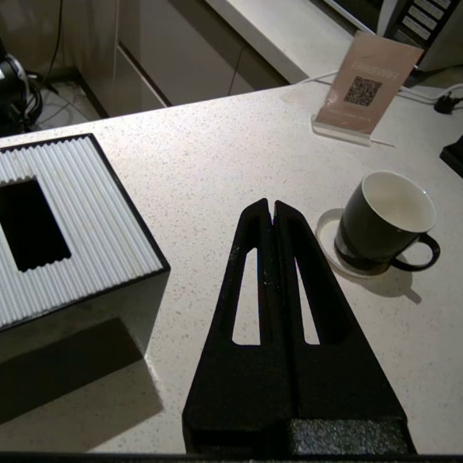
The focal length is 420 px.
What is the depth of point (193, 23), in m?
1.027
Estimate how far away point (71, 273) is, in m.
0.240
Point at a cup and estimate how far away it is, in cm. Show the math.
Location: (384, 195)
Edges: (381, 171), (388, 267)
Span in pixels = sqrt((388 - 381)^2 + (267 - 171)^2) = 96 px
Actual span: about 11.4 cm
Depth = focal length * actual span / span in pixels = 420 * 11.4 / 96 = 49.9 cm
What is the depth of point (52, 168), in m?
0.283
